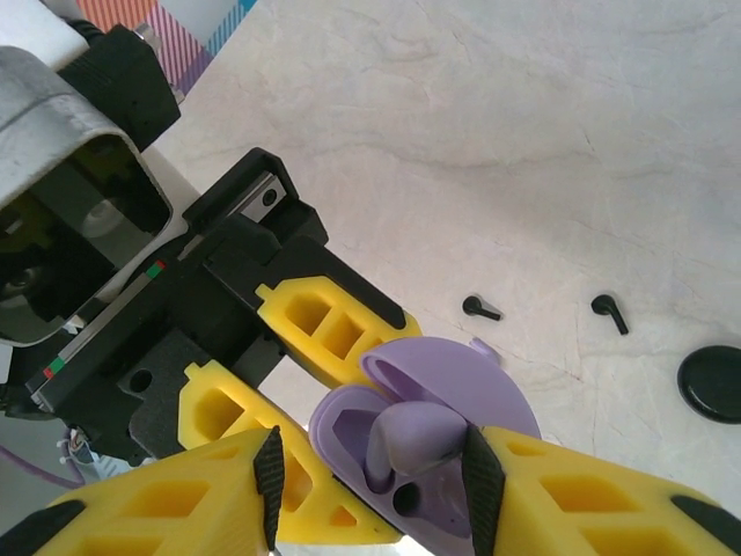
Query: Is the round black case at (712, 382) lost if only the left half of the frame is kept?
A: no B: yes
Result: B
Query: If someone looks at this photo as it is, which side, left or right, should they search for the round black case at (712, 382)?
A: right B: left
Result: A
